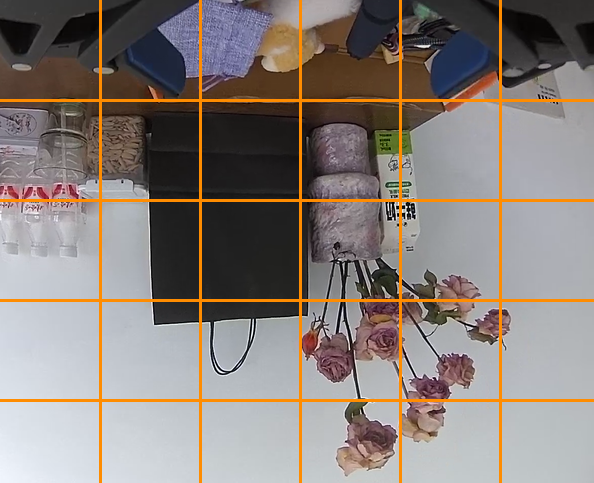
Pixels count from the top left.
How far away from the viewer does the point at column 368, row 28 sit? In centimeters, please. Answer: ~25.0 centimeters
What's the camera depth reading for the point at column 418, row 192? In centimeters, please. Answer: ~80.8 centimeters
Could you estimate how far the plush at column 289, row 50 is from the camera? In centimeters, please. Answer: ~29.5 centimeters
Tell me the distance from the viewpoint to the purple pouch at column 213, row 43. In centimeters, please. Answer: ~24.4 centimeters
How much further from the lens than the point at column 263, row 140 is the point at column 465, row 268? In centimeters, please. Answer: ~24.6 centimeters
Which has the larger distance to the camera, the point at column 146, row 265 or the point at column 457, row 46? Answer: the point at column 146, row 265
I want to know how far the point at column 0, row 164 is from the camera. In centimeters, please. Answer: ~51.4 centimeters
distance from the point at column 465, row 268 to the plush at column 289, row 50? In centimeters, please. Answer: ~71.5 centimeters
